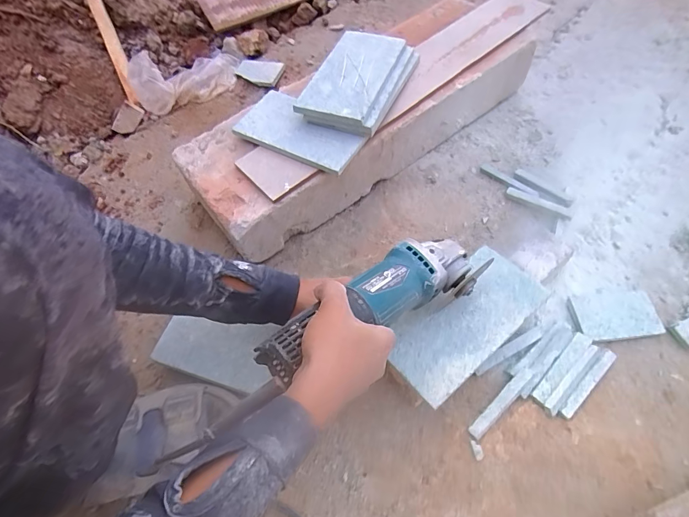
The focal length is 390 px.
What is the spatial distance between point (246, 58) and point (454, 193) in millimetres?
568

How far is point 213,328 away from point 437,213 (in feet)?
1.213

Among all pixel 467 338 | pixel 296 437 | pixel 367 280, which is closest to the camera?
pixel 296 437

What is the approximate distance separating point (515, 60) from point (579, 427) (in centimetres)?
56.6

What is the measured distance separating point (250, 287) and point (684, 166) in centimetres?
70.7

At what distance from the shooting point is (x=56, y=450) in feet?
0.771

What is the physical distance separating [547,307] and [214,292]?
0.418m

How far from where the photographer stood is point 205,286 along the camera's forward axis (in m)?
0.398

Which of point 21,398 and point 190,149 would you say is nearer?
point 21,398

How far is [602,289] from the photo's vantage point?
1.690 ft

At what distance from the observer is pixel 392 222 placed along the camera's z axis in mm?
605

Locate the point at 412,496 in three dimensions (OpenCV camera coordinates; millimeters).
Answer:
(72, 252, 409)

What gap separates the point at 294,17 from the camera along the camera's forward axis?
36.78 inches

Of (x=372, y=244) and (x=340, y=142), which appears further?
(x=372, y=244)

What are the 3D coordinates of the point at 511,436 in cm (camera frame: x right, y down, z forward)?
(18.7, 20.0, 43.4)

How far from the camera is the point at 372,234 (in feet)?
1.951

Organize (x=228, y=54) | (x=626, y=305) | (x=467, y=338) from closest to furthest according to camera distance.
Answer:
(x=467, y=338)
(x=626, y=305)
(x=228, y=54)

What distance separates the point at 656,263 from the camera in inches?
21.17

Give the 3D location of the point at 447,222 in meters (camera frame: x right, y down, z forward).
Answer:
(0.159, -0.056, 0.597)

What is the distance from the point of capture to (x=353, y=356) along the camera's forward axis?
28.8cm

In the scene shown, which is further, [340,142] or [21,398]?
[340,142]

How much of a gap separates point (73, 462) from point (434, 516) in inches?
13.18

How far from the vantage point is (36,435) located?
18.4cm
